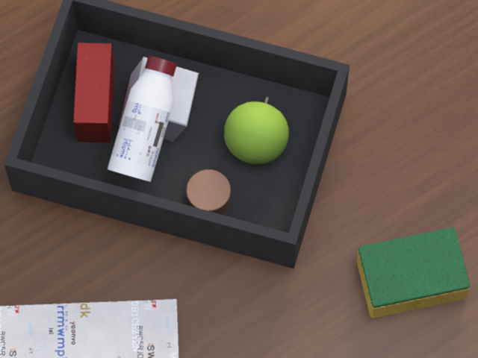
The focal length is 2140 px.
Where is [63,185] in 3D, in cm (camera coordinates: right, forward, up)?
(-17.4, 212.5, -0.6)

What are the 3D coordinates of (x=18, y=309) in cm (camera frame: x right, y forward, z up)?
(-21.9, 212.7, -13.0)

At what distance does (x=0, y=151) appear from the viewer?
2.21 meters

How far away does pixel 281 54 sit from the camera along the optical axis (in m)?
2.16

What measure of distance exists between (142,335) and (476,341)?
33.2 cm

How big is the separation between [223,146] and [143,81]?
0.14m

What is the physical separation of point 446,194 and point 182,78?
294mm

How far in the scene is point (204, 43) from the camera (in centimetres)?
218.8

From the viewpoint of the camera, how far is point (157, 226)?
215.9cm

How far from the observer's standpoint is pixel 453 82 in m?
2.23

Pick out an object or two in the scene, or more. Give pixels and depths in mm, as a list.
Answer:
- sponge (413,272): 2114 mm
- bottle (144,121): 2098 mm

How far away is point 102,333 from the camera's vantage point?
6.947 feet

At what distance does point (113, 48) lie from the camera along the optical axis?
2243 millimetres

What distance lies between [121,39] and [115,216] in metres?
0.20

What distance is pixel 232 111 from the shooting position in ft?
7.11
